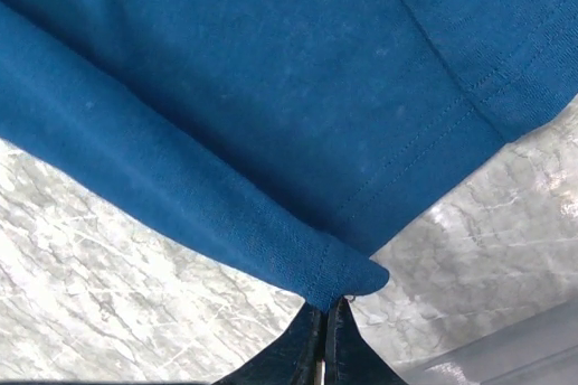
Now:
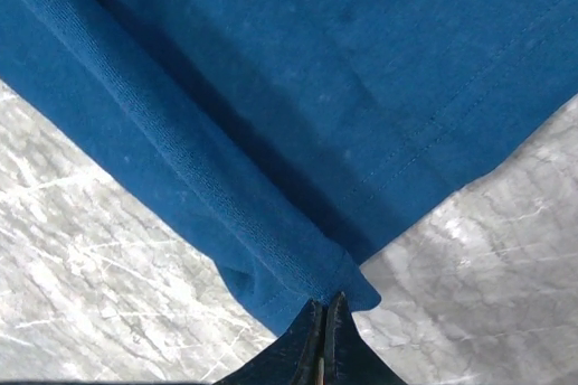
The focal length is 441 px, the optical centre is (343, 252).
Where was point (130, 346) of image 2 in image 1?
[97, 324]
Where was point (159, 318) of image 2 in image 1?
[133, 295]
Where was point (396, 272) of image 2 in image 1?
[379, 253]
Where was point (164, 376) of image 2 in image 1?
[133, 356]
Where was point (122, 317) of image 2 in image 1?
[91, 293]
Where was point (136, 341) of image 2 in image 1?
[105, 319]
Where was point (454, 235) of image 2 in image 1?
[436, 220]
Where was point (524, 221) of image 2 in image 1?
[500, 209]
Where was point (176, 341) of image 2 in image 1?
[149, 319]
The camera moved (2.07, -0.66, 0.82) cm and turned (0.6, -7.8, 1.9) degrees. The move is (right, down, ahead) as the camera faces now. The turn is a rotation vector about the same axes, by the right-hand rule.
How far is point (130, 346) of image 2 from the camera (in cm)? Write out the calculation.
In image 1: (97, 324)
Lens distortion: small
Corrected for the turn = (97, 324) rotated by (-0.6, 7.8, -1.9) degrees = (173, 331)
Shift in x = 173 - 130 = 43 px
Pixels from centre = 173 - 343 = -170 px
Depth = (focal length · move right - pixels from centre · move ahead) / shift = (441 · 2.07 - (-170) · 0.82) / 43 = (912.87 - (-139.4)) / 43 = 1052.27 / 43 = 24.5 cm
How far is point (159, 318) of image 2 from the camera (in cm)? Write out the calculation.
In image 1: (133, 295)
Lens distortion: small
Corrected for the turn = (133, 295) rotated by (-0.6, 7.8, -1.9) degrees = (204, 303)
Shift in x = 204 - 159 = 45 px
Pixels from centre = 204 - 343 = -139 px
Depth = (focal length · move right - pixels from centre · move ahead) / shift = (441 · 2.07 - (-139) · 0.82) / 45 = (912.87 - (-113.98)) / 45 = 1026.85 / 45 = 22.8 cm
